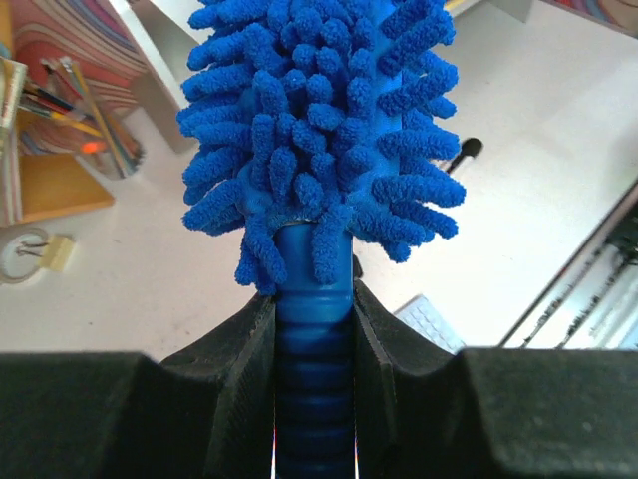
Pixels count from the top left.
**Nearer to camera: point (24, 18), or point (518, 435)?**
point (518, 435)

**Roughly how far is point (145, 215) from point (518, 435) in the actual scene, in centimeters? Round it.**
65

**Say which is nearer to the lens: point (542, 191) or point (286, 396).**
point (286, 396)

